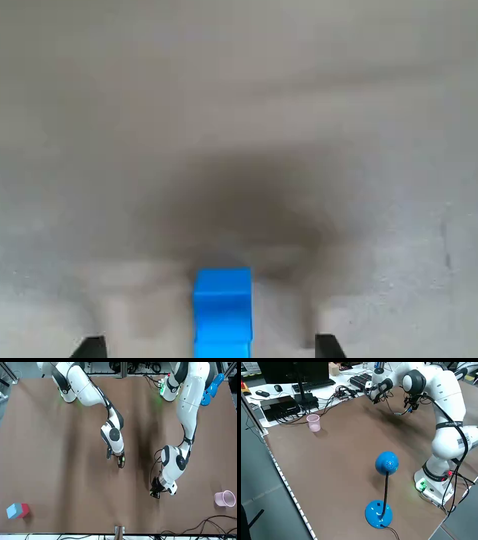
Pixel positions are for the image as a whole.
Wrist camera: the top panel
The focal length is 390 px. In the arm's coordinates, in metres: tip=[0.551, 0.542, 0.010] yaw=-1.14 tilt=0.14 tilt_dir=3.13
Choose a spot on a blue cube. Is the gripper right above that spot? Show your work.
Blue cube: pixel (223, 308)
Spot straight below the gripper: (214, 340)
Offset right in the image ≈ 0.006 m
Offset up in the image ≈ 0.026 m
Image right, in the arm's axes = (cos(yaw), sin(yaw)) = (cos(-1.14), sin(-1.14)) = (0.418, -0.909)
Image up, in the arm's axes = (-sin(yaw), cos(yaw)) = (0.909, 0.418)
Move = offset right * image right + offset up * image up = 0.006 * (0.418, -0.909) + 0.026 * (0.909, 0.418) = (0.026, 0.005) m
Goal = tip + move = (0.551, 0.542) + (0.026, 0.005) = (0.577, 0.547) m
Length of the move = sqrt(0.026^2 + 0.005^2) = 0.026 m
Lined up (within 0.02 m)? 0.026 >= 0.02, so no
